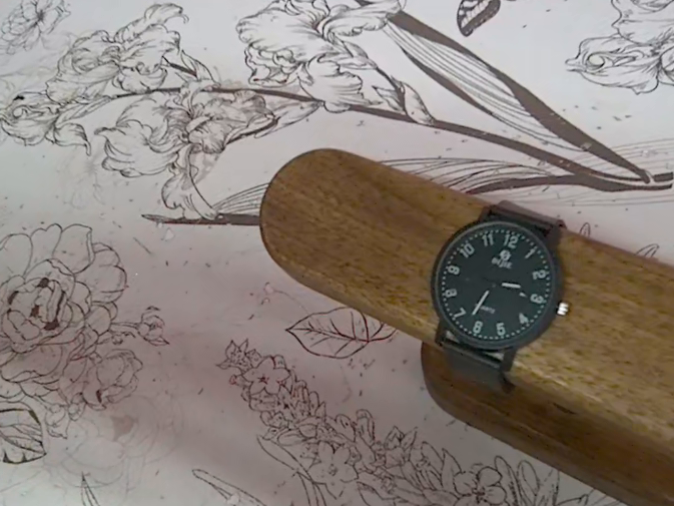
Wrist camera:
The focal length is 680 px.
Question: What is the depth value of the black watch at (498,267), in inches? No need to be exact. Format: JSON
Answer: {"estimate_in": 8}

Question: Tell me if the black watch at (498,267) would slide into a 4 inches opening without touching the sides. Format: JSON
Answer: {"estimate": true}

